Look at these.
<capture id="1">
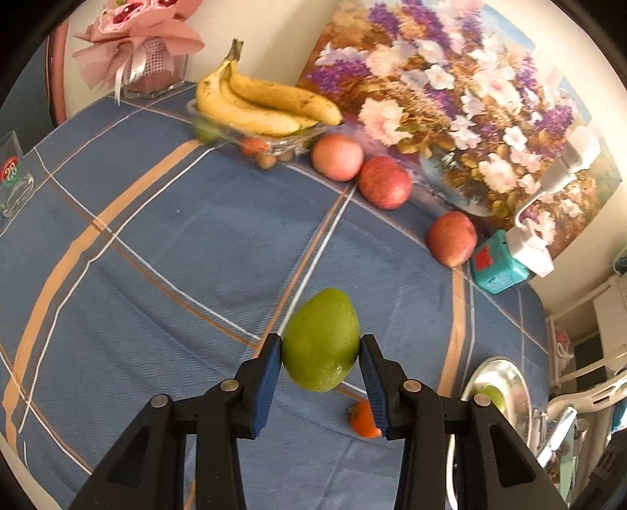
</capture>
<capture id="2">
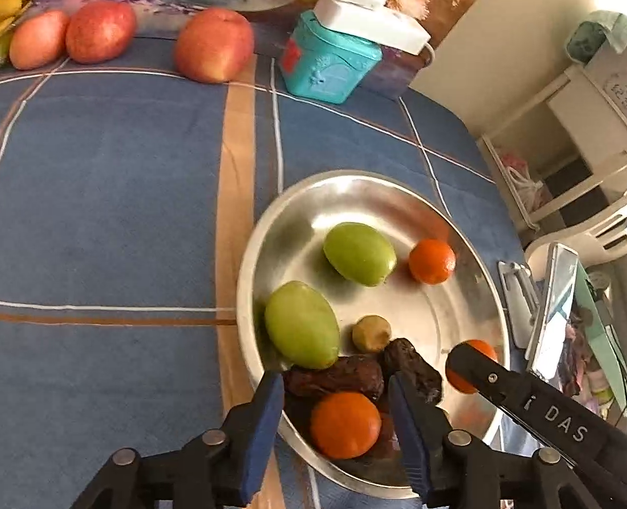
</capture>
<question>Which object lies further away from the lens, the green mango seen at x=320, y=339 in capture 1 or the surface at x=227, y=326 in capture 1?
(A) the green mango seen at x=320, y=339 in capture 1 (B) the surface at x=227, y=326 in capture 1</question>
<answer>(B)</answer>
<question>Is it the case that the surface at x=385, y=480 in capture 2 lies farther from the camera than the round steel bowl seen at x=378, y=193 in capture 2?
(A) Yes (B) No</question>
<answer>(B)</answer>
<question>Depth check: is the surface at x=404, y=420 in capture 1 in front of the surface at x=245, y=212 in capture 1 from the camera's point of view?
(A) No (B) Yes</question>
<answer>(B)</answer>
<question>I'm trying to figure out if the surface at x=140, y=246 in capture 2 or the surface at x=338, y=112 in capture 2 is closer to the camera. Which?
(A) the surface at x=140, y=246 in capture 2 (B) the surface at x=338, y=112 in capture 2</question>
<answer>(A)</answer>
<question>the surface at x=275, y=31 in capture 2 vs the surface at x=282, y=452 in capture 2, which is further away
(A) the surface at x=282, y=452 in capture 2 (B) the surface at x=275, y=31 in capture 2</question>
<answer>(B)</answer>
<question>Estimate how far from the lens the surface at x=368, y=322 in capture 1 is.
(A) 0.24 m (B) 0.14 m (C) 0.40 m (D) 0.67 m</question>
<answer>(A)</answer>
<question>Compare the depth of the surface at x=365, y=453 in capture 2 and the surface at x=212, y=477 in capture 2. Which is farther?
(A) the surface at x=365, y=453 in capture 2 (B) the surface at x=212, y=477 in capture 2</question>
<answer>(A)</answer>
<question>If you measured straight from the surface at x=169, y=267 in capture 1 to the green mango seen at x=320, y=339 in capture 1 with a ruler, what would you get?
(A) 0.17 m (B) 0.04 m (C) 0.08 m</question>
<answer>(A)</answer>
